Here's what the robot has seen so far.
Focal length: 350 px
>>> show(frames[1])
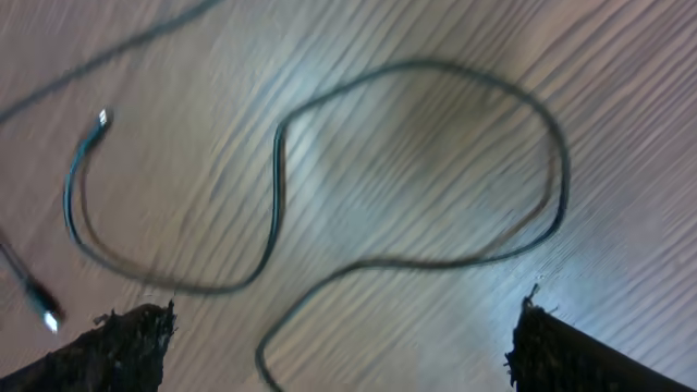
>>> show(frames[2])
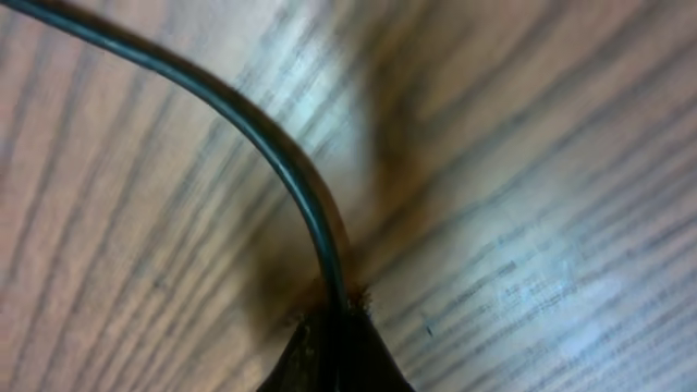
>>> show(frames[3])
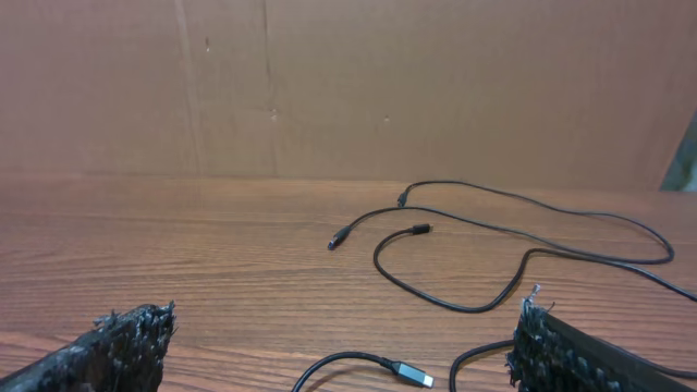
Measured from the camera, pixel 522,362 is 9.3 centimeters away.
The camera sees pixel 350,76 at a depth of 56.8 centimeters.
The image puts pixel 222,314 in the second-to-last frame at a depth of 9.9 centimeters.
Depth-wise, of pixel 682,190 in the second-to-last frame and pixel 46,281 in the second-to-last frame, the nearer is pixel 682,190 in the second-to-last frame.
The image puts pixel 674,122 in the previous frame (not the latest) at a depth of 7.0 centimeters.
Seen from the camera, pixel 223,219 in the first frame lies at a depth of 26.8 centimeters.
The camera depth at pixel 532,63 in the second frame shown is 6.9 centimeters.
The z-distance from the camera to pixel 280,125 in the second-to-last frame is 7.8 centimeters.
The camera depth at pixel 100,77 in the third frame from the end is 24.8 centimeters.
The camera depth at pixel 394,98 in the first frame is 23.2 centimeters.
